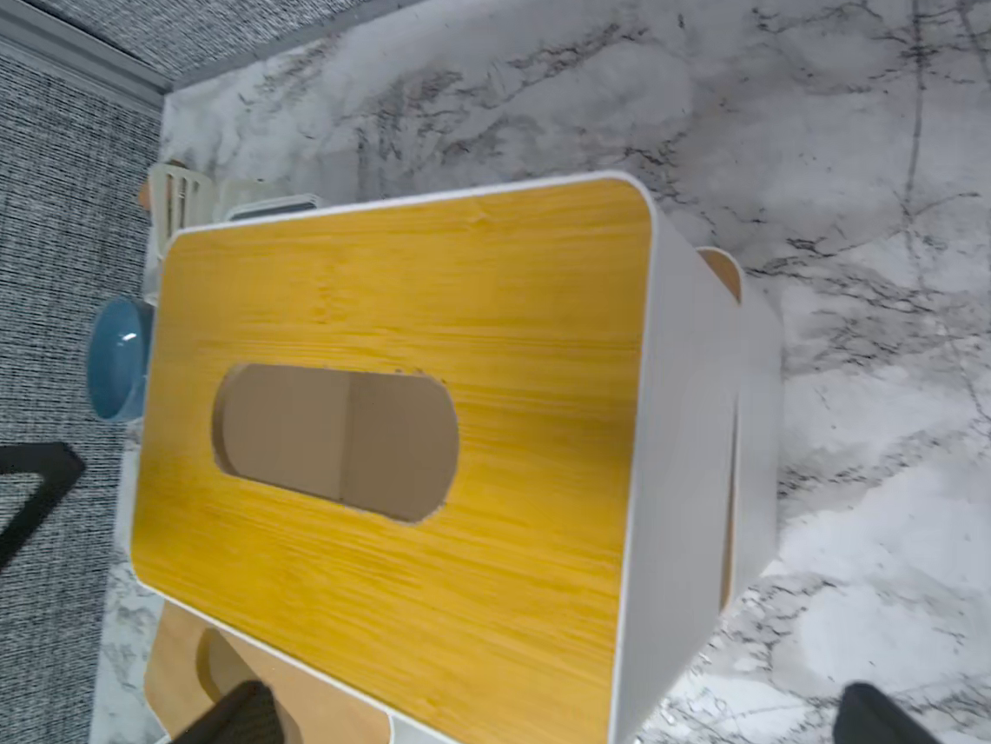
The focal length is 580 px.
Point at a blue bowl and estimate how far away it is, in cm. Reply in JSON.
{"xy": [121, 340], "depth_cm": 58.7}
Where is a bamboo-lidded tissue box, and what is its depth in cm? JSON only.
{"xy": [456, 448], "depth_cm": 15.3}
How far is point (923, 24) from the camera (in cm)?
26.9
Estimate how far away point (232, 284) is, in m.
0.20
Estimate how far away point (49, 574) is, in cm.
64.5
